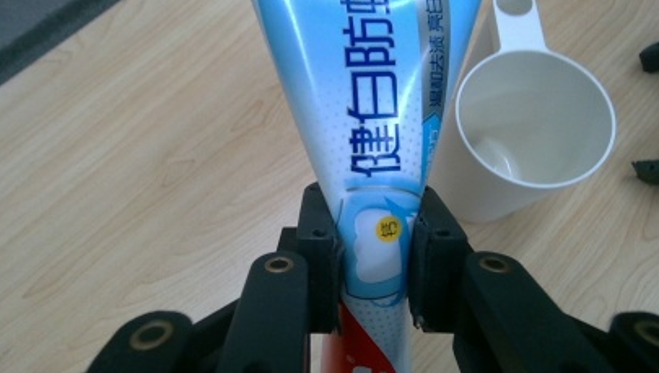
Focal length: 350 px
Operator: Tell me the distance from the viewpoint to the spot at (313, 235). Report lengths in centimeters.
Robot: The camera is 8 centimeters from the spot at (313, 235).
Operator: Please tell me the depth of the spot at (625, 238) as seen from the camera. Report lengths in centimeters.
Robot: 24 centimeters or so.
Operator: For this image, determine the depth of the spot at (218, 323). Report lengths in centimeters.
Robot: Roughly 7 centimeters.
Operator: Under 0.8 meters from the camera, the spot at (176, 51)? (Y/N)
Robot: Y
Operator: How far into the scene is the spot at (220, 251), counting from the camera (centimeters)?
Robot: About 26 centimeters.
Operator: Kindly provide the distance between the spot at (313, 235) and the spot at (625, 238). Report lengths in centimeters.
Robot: Somewhere around 26 centimeters.
